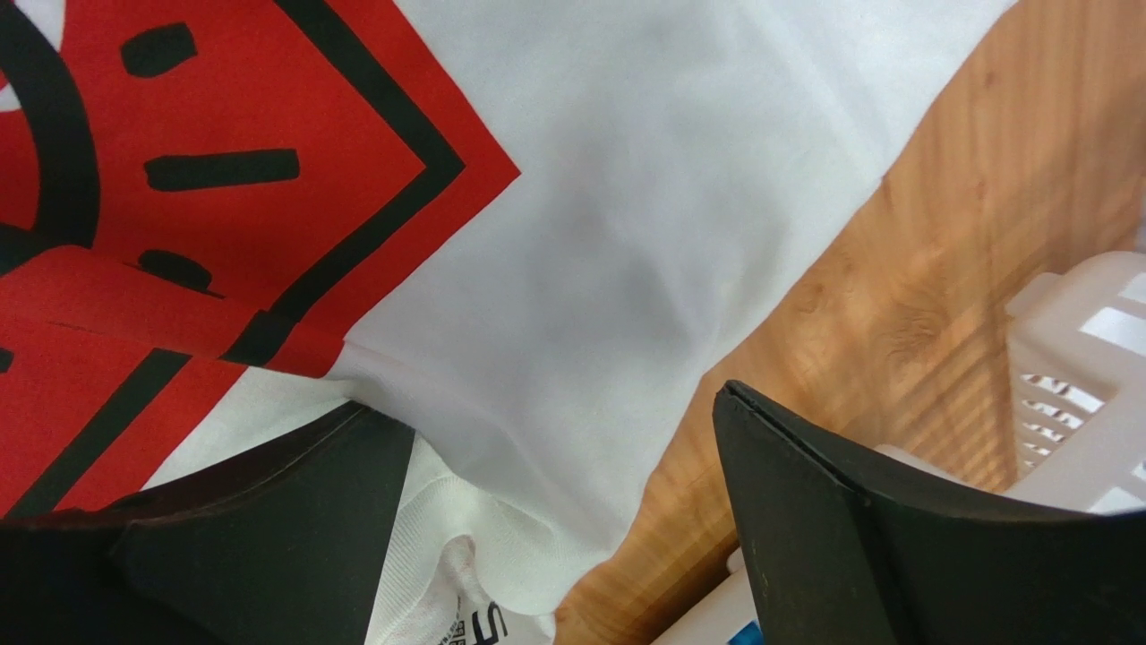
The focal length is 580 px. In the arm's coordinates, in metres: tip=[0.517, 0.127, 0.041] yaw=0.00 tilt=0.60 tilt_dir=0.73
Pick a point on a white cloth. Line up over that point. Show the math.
White cloth: at (702, 122)
Going straight down, the gripper lands at: (551, 373)
Error right in the image ≈ 0.047 m
Error up in the image ≈ 0.061 m
Image right, in the arm's axes = (cos(yaw), sin(yaw)) = (cos(0.00), sin(0.00)) = (1.000, 0.000)
Image up, in the arm's axes = (-sin(yaw), cos(yaw)) = (0.000, 1.000)
Move = error right · image right + error up · image up = 0.047 · (1.000, 0.000) + 0.061 · (0.000, 1.000) = (0.047, 0.061) m
Goal = tip + move = (0.517, 0.127) + (0.047, 0.061) = (0.564, 0.188) m
Distance to move = √(0.047² + 0.061²) = 0.077 m
Lined up already (within 0.02 m)? 0.077 ≥ 0.02, so no
